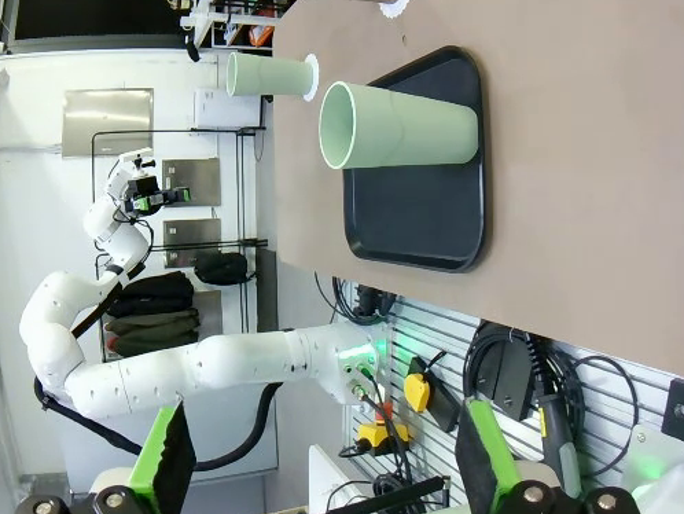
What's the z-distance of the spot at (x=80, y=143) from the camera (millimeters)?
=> 3776 millimeters.
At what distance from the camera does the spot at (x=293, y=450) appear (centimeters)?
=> 400.5 centimeters.
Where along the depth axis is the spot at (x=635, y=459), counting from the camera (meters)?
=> 0.478 meters.
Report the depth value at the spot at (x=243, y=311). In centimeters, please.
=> 440.8 centimeters.
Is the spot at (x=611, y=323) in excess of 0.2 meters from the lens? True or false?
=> True.
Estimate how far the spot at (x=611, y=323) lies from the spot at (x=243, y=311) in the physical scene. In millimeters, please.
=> 4199 millimeters.
